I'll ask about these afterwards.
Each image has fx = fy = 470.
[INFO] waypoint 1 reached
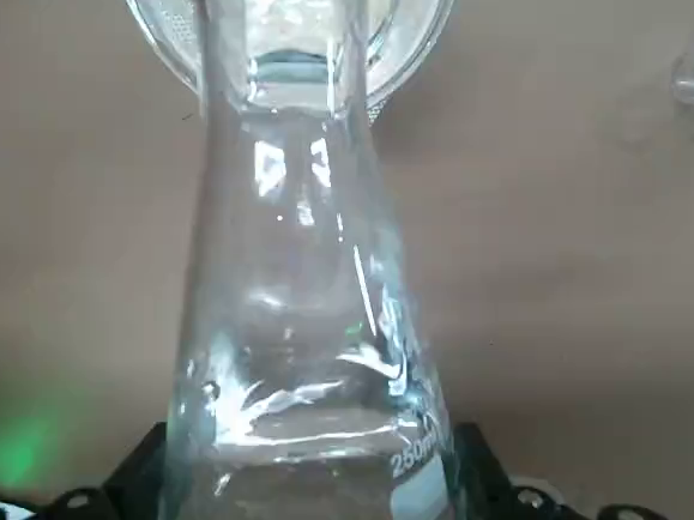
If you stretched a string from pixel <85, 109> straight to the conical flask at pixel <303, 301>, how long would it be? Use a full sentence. Taking depth into account, pixel <85, 109> and the conical flask at pixel <303, 301> are 0.231 m apart.
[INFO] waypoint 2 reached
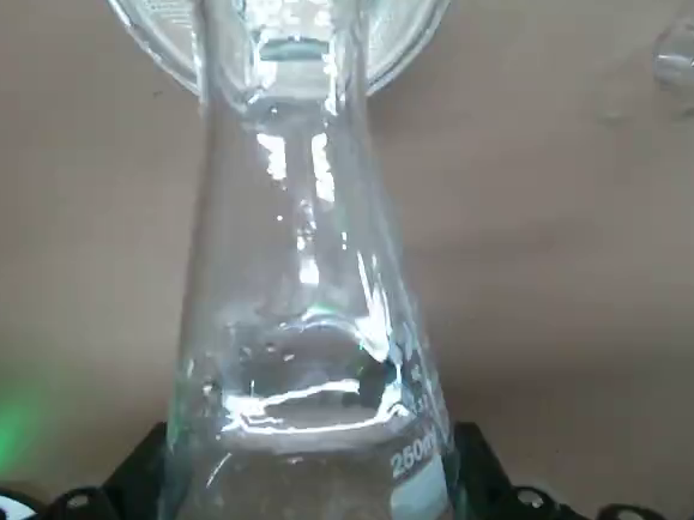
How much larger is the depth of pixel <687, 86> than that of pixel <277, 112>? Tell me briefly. Relative to pixel <277, 112>, pixel <687, 86> is further back by 0.113 m.
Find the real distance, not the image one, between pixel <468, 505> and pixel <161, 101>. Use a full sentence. Pixel <161, 101> lies at a distance from pixel <468, 505> of about 0.348 m.
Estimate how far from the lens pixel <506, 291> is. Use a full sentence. From where the picture was taken, pixel <506, 291> is about 0.480 m away.
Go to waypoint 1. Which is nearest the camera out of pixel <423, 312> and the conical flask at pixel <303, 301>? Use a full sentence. Between pixel <423, 312> and the conical flask at pixel <303, 301>, the one that comes first in depth is the conical flask at pixel <303, 301>.
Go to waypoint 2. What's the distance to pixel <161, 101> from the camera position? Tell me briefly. Pixel <161, 101> has a depth from the camera of 0.356 m.
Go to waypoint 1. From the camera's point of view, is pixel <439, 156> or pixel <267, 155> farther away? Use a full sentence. Checking pixel <267, 155> against pixel <439, 156>, the farther from the camera turns out to be pixel <439, 156>.
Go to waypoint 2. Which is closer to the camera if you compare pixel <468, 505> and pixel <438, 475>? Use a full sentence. Out of pixel <468, 505> and pixel <438, 475>, closest to the camera is pixel <468, 505>.
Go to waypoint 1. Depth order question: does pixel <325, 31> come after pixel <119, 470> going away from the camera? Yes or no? yes
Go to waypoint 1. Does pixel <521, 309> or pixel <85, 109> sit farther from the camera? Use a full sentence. Comparing how far pixel <521, 309> and pixel <85, 109> are from the camera, the farther is pixel <521, 309>.
